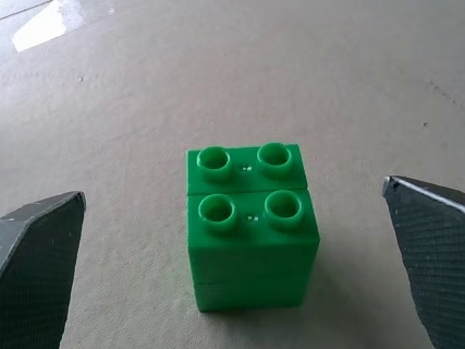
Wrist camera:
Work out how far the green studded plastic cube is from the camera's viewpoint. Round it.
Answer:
roughly 11 cm
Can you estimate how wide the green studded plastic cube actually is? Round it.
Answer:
roughly 3 cm
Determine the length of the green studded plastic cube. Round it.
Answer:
roughly 5 cm
